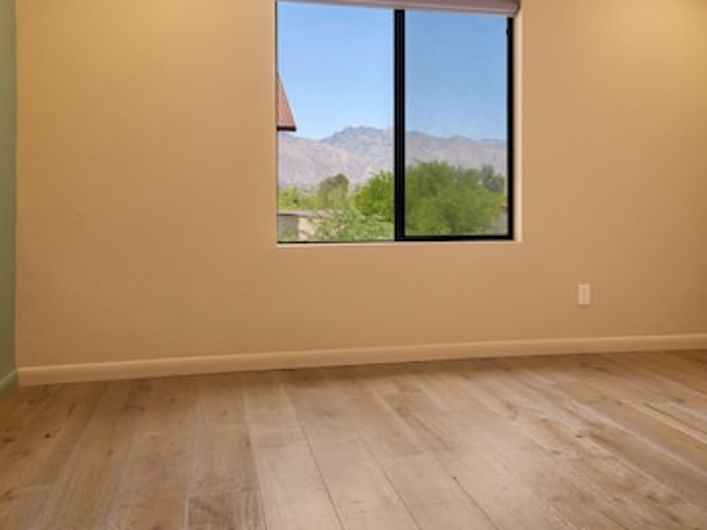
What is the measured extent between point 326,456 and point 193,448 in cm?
46

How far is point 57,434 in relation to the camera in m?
2.52

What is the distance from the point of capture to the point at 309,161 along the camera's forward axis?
12.1ft

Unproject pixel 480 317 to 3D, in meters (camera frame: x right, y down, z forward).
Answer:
(0.69, 0.28, 3.68)

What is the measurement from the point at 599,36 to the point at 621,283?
140 cm

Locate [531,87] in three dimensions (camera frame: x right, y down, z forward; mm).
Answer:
(981, -979, 3630)

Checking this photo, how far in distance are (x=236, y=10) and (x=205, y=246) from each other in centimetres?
117

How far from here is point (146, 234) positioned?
10.9ft

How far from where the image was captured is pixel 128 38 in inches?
128

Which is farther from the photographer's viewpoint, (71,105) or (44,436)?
(71,105)

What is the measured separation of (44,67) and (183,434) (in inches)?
73.1

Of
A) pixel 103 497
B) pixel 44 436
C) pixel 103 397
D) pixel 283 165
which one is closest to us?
pixel 103 497

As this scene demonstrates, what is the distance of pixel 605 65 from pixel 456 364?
1867 mm

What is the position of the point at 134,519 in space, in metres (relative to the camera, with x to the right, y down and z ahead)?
(-0.55, 0.64, 1.82)

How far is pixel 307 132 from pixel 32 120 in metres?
1.32

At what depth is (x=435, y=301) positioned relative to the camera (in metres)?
3.63

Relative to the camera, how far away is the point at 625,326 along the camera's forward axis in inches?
150

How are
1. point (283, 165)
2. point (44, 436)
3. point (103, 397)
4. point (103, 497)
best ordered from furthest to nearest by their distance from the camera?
point (283, 165) > point (103, 397) > point (44, 436) > point (103, 497)

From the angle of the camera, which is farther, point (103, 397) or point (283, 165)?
point (283, 165)

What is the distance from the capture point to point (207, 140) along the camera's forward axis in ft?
11.0

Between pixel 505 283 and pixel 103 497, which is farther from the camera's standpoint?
pixel 505 283

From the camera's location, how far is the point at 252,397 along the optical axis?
297cm

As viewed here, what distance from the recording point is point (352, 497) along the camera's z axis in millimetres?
1915
